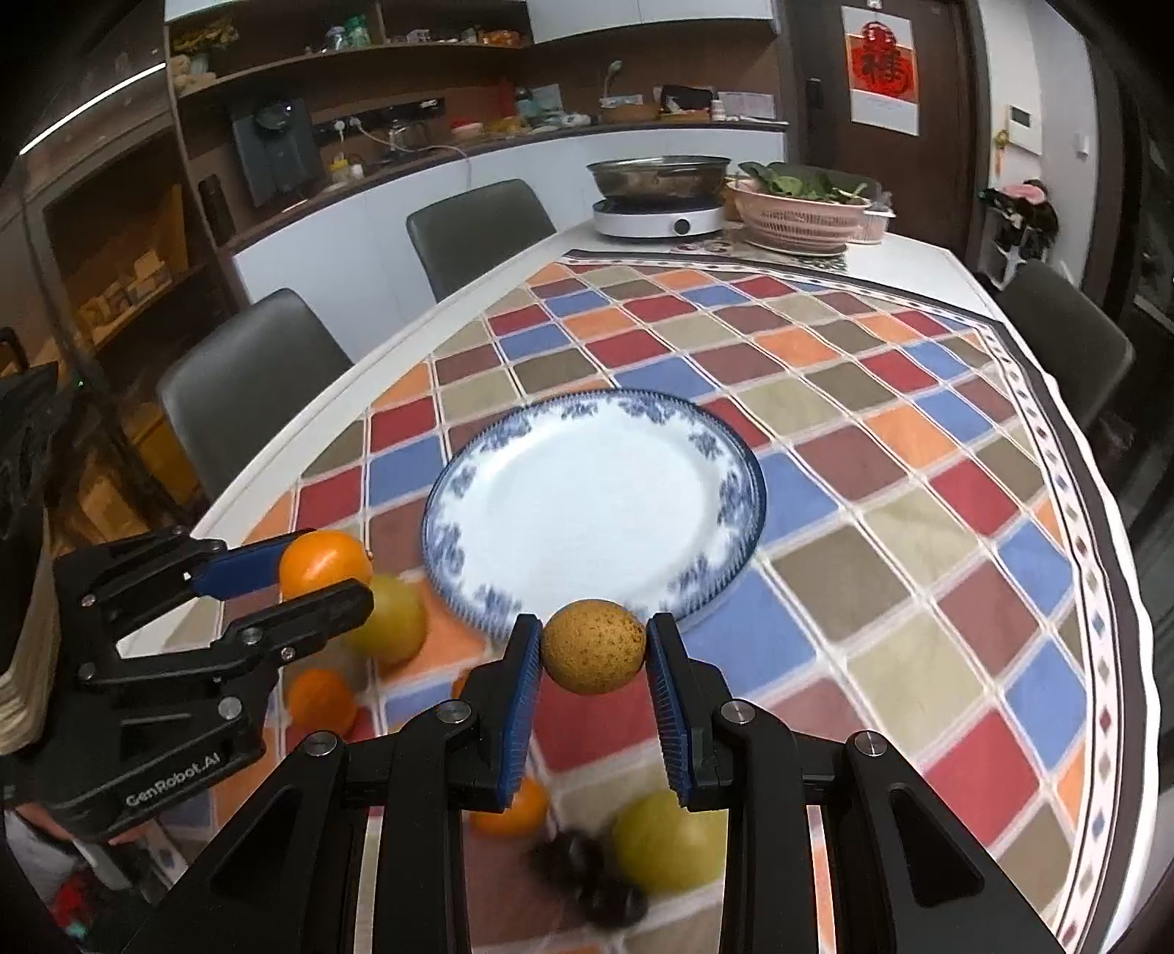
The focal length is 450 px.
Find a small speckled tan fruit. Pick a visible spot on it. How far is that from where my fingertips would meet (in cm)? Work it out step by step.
Where the fingertips would meet: pixel (597, 630), depth ≈ 12.9 cm
Small speckled tan fruit: pixel (593, 646), depth ≈ 10.3 cm
Ahead = object depth - fingertip depth = 10.3 - 12.9 = -2.6 cm
Right of the fingertips ≈ -0.1 cm
Down from the fingertips ≈ -0.3 cm
Total distance = sqrt(ahead^2 + right^2 + down^2) = sqrt((-2.6)^2 + (-0.1)^2 + (-0.3)^2) = 2.6 cm
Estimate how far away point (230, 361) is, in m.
0.616
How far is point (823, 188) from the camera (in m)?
0.583
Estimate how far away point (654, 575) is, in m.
0.242
